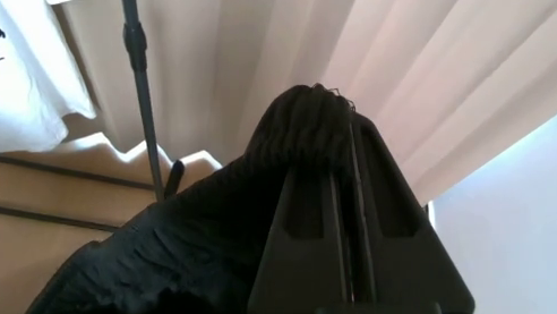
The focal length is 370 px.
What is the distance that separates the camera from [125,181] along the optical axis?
4.259 feet

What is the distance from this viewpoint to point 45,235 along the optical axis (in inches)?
46.43

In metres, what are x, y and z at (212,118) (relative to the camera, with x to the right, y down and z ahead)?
(-0.207, -0.124, 1.197)

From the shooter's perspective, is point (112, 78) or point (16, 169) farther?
point (16, 169)

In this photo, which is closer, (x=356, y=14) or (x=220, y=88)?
(x=356, y=14)

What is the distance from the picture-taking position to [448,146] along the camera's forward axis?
3.581ft

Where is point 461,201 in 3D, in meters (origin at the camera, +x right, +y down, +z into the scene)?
(0.625, 0.151, 1.217)

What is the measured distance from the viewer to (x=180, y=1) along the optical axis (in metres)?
0.771

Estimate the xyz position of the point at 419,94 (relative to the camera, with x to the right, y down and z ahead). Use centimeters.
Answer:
(35.6, -15.6, 89.6)

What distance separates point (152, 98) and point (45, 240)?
544 mm

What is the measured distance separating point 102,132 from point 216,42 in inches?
22.00

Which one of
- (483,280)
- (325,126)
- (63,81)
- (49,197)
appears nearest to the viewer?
(325,126)

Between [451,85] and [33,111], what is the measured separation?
967 mm

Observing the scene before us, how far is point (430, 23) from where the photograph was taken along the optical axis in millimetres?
705

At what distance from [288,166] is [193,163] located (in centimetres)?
132.5

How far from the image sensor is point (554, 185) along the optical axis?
855mm

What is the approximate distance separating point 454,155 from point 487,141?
0.414 feet

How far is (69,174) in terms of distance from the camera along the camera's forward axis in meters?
1.274

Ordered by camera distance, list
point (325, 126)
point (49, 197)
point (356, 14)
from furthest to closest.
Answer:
point (49, 197)
point (356, 14)
point (325, 126)

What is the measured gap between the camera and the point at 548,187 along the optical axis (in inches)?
34.24

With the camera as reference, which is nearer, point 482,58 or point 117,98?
point 482,58

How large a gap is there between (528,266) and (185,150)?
1.095 m

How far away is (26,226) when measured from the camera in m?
1.182
